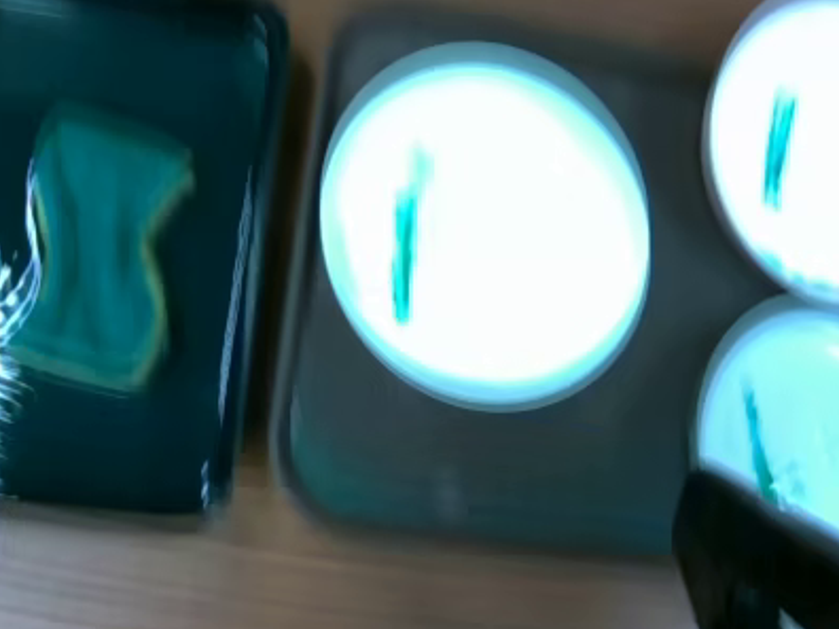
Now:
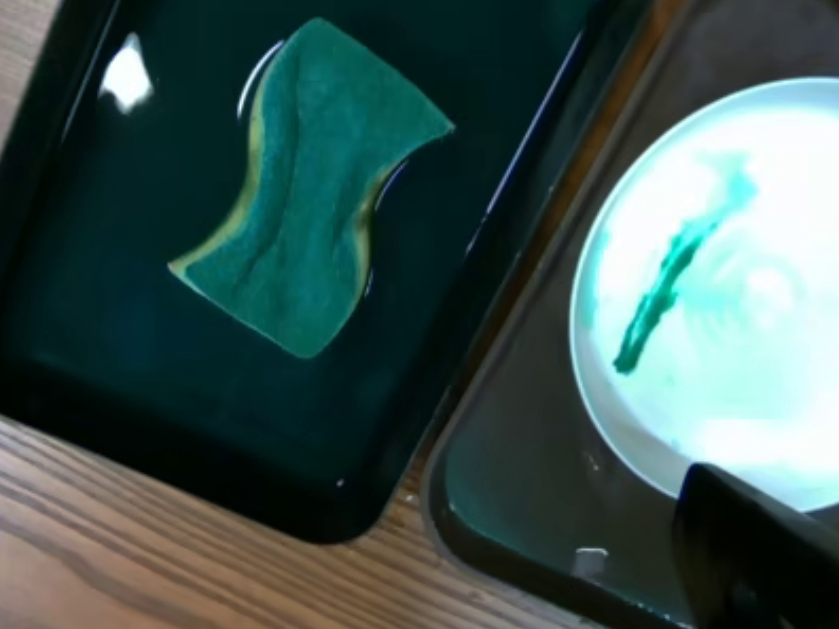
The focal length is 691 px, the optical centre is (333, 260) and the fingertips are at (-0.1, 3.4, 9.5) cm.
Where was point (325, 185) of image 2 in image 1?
[101, 242]
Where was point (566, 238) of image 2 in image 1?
[310, 236]
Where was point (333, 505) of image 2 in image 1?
[200, 490]
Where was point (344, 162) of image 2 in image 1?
[112, 220]
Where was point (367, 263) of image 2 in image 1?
[161, 297]
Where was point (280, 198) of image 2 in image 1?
[70, 260]
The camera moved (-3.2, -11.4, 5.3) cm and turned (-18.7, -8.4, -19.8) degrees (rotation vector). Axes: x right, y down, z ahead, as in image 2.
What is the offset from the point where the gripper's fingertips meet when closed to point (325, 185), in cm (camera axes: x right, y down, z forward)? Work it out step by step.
Same point in image 1: (101, 242)
Lens distortion: small
Corrected for the turn = (101, 242) rotated by (18.7, 8.4, 19.8) degrees = (255, -51)
Disparity in y = -51 - 185 = -236 px
Pixels from centre = -51 - 260 = -311 px
Depth = (focal length * move down - pixels from centre * move ahead) / disparity = (691 * (-11.4) - (-311) * 5.3) / (-236) = (-7877.4 - (-1648.3)) / (-236) = -6229.1 / (-236) = 26.4 cm
Right of the camera = (x - centre x) * depth / focal length = (325 - 333) * 26.4 / 691 = -0.3 cm
Down from the camera = (y - centre y) * depth / focal length = (185 - 260) * 26.4 / 691 = -2.9 cm
From the fingertips = (right, down, depth) - fingertips = (-0.3, -2.9, 26.4) - (-0.1, 3.4, 9.5) = (-0.2, -6.3, 16.9) cm
Would the fingertips close on that exact spot? no
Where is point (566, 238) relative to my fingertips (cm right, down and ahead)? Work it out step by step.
Same point in image 1: (310, 236)
Lens distortion: small
Corrected for the turn = (310, 236) rotated by (18.7, 8.4, 19.8) degrees = (464, 14)
Disparity in y = 14 - 238 = -224 px
Pixels from centre = 14 - 260 = -246 px
Depth = (focal length * move down - pixels from centre * move ahead) / disparity = (691 * (-11.4) - (-246) * 5.3) / (-224) = (-7877.4 - (-1303.8)) / (-224) = -6573.6 / (-224) = 29.3 cm
Right of the camera = (x - centre x) * depth / focal length = (566 - 333) * 29.3 / 691 = 9.9 cm
Down from the camera = (y - centre y) * depth / focal length = (238 - 260) * 29.3 / 691 = -0.9 cm
From the fingertips = (right, down, depth) - fingertips = (9.9, -0.9, 29.3) - (-0.1, 3.4, 9.5) = (10.0, -4.3, 19.8) cm
Would the fingertips close on that exact spot? no
